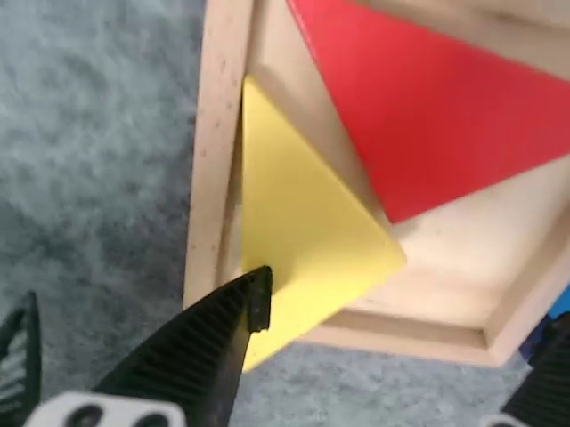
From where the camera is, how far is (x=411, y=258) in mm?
128

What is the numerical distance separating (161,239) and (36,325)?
41 millimetres

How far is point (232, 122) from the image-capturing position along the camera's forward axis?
0.341 feet

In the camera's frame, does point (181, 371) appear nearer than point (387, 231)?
Yes

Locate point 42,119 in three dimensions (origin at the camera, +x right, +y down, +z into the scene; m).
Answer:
(-0.065, -0.025, 0.105)

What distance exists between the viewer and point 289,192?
0.369 feet

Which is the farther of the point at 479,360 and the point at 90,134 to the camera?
the point at 479,360

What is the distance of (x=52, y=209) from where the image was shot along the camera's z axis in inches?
4.69

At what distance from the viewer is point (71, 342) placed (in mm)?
148

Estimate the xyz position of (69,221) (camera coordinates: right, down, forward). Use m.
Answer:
(-0.067, 0.002, 0.121)

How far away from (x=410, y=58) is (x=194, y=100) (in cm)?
5.4

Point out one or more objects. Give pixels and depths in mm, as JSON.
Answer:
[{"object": "wooden tray", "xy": [215, 133], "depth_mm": 105}]

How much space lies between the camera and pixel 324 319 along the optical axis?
0.440ft

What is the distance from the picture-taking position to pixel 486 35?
93 mm

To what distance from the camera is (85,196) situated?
0.384ft

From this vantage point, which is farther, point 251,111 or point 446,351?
point 446,351

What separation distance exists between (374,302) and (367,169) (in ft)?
0.17

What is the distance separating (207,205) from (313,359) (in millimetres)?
79
